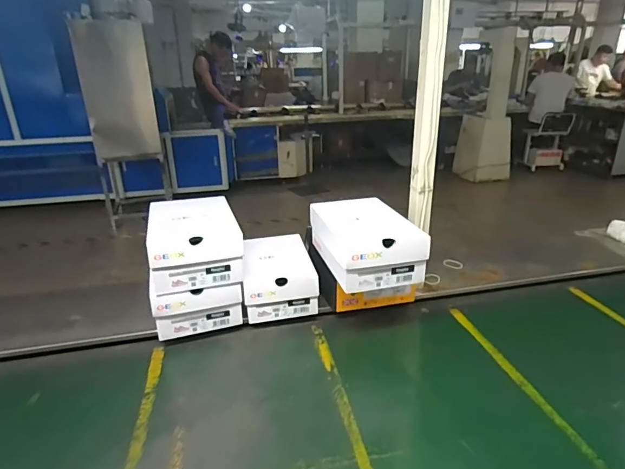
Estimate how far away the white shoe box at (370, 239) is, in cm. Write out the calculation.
Edge pixels: (312, 245), (430, 245)
Real size ≈ 27.7 cm
Size in the image = 430 - 312 = 118 px
Focal length ≈ 420 px
Depth = focal length * real size / size in the image = 420 * 27.7 / 118 = 98.6 cm
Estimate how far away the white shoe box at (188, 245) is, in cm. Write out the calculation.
Edge pixels: (194, 198), (194, 289)
Real size ≈ 21.6 cm
Size in the image = 289 - 198 = 91 px
Depth = focal length * real size / size in the image = 420 * 21.6 / 91 = 99.7 cm
